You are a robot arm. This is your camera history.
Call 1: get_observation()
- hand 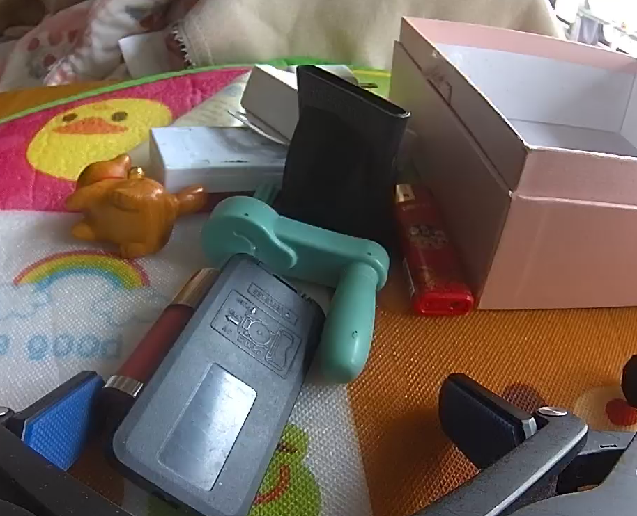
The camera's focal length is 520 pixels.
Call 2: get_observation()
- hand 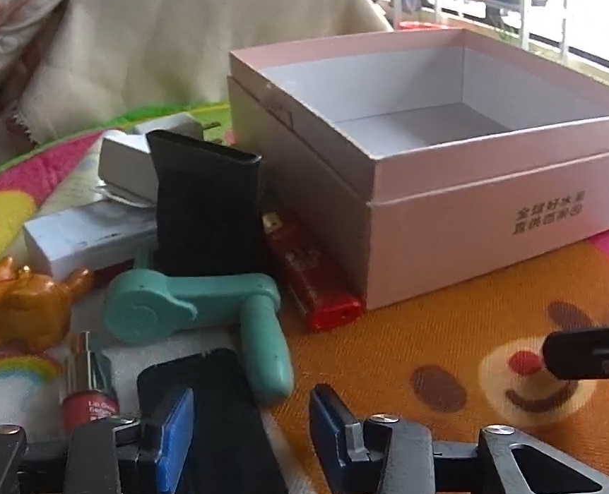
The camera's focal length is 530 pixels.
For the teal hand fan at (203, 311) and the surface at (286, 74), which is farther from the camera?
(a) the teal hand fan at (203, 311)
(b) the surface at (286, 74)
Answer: b
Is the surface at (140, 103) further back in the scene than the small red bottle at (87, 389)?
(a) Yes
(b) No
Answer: a
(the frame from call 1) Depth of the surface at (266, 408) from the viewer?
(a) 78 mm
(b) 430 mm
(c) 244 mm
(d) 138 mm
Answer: d
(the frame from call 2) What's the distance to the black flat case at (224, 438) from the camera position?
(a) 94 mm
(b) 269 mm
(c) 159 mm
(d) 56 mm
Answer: c
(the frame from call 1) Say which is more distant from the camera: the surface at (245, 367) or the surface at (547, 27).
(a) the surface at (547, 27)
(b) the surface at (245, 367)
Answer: a
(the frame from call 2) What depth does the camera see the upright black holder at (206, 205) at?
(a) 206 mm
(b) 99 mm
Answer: a
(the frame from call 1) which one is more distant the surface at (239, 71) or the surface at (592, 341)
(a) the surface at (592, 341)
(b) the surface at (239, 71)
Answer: b
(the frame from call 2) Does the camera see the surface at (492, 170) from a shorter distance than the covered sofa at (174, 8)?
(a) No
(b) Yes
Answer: b
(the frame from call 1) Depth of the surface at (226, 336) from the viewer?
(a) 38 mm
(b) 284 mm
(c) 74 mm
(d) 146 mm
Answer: d
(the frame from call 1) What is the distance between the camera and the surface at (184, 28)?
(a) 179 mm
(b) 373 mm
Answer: b
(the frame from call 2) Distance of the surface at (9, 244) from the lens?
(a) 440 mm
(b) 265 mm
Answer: b
